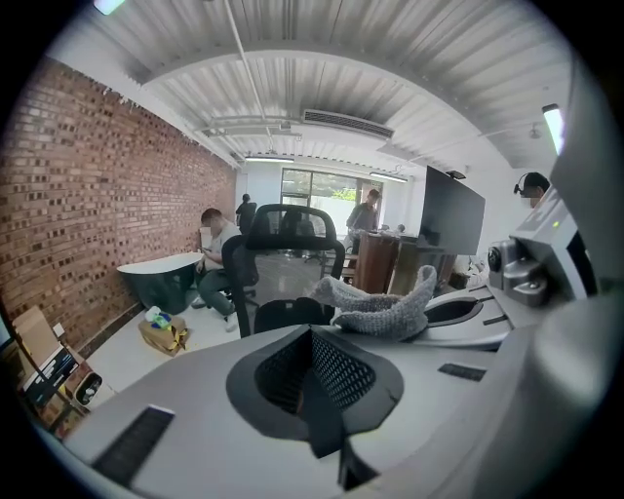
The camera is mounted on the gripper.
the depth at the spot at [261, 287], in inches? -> The camera is 20.9 in from the spot at [261, 287].
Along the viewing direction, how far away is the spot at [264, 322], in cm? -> 53.1 cm or so.
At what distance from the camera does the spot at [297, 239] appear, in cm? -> The camera is 54.3 cm from the spot at [297, 239].
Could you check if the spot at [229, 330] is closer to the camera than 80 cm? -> no
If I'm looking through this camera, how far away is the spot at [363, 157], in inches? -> The depth is 130.7 in.
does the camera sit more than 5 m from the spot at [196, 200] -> no
